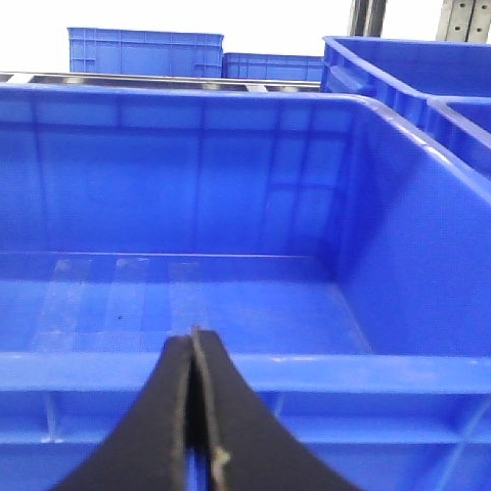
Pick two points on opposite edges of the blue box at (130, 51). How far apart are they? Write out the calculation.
Actual size ≈ 34.7 cm
Opposite edges: (70, 49), (221, 56)
Apparent size = √((221 - 70)² + (56 - 49)²) = 151 px
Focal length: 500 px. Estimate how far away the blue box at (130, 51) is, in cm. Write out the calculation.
Depth = focal length × actual size / apparent size = 500 × 34.7 / 151 = 114.9 cm
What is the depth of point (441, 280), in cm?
29.1
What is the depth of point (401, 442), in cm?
16.6
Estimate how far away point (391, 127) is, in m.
0.36
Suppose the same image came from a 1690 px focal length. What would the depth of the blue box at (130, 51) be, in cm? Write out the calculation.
Depth = focal length × actual size / apparent size = 1690 × 34.7 / 151 = 388.4 cm
